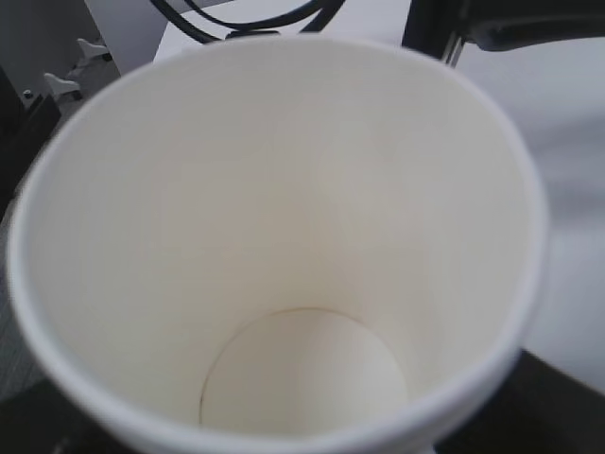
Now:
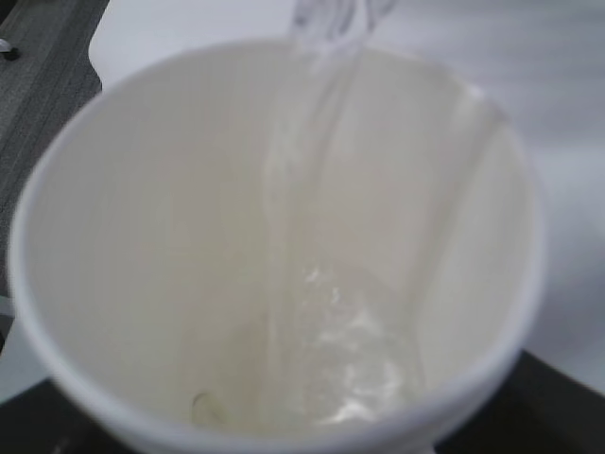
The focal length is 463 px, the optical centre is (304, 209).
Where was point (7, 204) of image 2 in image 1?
[0, 340]
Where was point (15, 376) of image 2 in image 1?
out of view
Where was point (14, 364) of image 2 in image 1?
out of view
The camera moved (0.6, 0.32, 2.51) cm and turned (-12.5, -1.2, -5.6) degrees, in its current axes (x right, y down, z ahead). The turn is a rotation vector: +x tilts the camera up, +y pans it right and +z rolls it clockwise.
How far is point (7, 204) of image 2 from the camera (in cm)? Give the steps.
Match in image 1: (0, 340)
Lens distortion: small
Without the rotation = (0, 340) rotated by (12.5, 1.2, 5.6) degrees = (16, 207)
Shift in x = 16 − 7 = 9 px, too small to triangulate
Estimated depth ≈ 114.3 cm
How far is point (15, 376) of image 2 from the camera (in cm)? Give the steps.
Match in image 1: out of view, so can't triangulate
Estimated depth ≈ 18.2 cm
